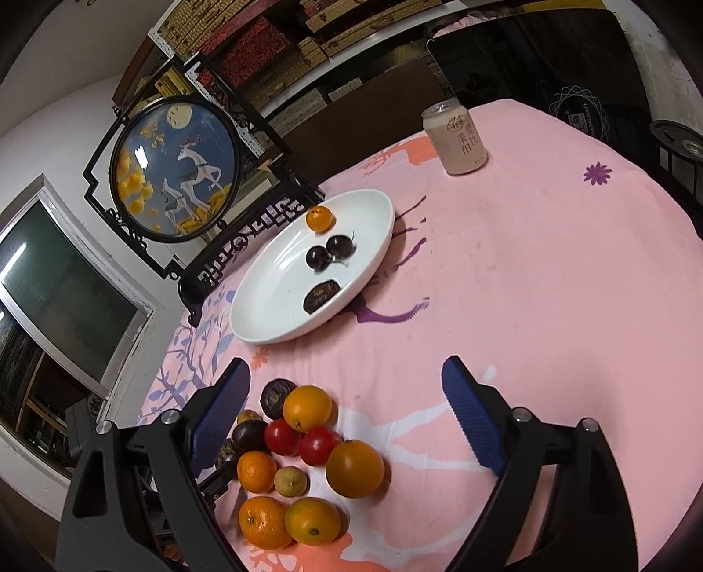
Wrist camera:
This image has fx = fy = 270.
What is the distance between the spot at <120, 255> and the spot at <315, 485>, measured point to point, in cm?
148.0 cm
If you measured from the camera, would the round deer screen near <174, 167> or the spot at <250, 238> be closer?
The round deer screen near <174, 167>
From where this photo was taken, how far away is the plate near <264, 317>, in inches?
13.4 in
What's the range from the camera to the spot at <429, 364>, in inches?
6.9 in
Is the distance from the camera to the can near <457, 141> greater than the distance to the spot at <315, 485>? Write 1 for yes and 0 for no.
1
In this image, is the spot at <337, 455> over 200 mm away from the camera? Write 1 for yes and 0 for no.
0
